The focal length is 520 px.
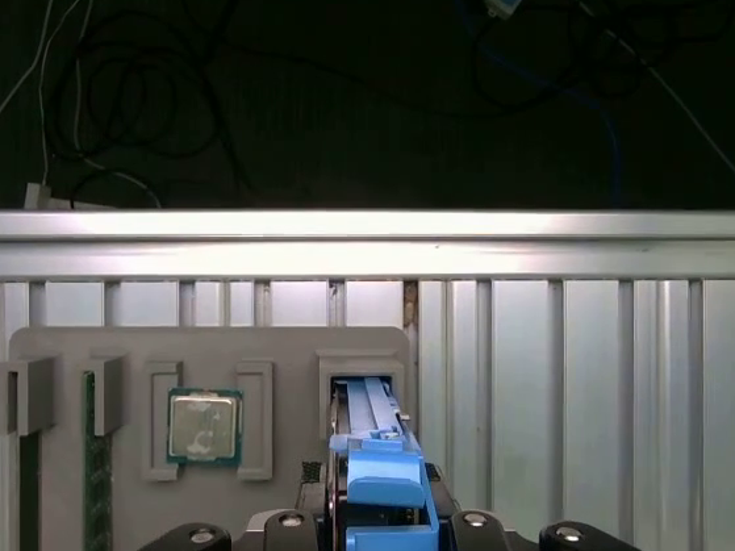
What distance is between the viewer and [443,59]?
1.13 m

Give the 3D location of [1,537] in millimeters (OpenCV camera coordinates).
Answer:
(-194, 139, 264)

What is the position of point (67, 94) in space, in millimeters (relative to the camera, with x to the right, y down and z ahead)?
(-640, -388, 1082)

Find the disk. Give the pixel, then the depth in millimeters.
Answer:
[376,481], 119 millimeters

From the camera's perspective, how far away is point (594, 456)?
0.947ft

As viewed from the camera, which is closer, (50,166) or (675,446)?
(675,446)

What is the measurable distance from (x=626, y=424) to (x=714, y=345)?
6.7 centimetres

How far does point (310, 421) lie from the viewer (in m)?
0.27

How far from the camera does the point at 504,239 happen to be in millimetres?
287

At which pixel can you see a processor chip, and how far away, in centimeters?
[204,428], 25.2 centimeters

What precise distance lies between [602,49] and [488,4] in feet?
0.89

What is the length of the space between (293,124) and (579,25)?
2.170 ft

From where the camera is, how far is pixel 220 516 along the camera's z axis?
26.2cm

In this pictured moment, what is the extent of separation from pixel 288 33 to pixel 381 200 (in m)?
0.41

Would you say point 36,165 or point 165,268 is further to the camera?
point 36,165

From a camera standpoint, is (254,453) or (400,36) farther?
(400,36)

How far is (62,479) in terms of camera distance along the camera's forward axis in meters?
0.26

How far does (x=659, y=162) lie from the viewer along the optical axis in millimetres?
1170

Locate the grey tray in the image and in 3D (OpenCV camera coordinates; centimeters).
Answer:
[283, 358], at (-4.4, 4.3, 26.7)

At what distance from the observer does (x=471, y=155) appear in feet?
3.73
